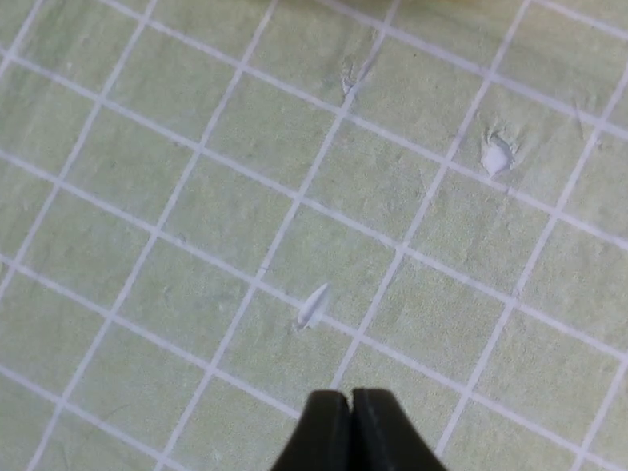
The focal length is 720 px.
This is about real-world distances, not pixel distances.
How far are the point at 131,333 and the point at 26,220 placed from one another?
6.8 centimetres

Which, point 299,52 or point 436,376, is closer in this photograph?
point 436,376

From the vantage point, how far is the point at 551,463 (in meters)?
0.28

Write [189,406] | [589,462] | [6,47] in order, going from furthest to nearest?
[6,47], [189,406], [589,462]

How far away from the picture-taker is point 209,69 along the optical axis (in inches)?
12.40

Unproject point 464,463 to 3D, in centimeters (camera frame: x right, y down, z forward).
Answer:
(5.9, 8.9, 28.1)

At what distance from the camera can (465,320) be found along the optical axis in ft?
0.94

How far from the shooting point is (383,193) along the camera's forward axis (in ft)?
0.98

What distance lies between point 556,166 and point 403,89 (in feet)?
0.23

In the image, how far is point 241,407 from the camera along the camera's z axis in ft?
0.96

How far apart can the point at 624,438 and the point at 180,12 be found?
252 millimetres

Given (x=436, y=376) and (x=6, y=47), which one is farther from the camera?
(x=6, y=47)

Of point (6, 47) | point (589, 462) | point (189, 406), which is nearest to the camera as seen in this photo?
point (589, 462)

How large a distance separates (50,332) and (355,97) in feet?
0.53

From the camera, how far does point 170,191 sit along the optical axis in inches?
12.20

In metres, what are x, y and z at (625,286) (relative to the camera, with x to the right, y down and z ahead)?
(0.122, 0.020, 0.282)

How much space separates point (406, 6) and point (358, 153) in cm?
6.5

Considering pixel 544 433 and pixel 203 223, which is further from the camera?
pixel 203 223

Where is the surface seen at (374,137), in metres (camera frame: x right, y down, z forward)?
(0.025, -0.041, 0.302)

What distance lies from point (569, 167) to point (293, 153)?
112 millimetres

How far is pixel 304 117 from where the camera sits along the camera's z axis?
30.7cm

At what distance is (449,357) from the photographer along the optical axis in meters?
0.29

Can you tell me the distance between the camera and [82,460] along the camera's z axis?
29.8 cm
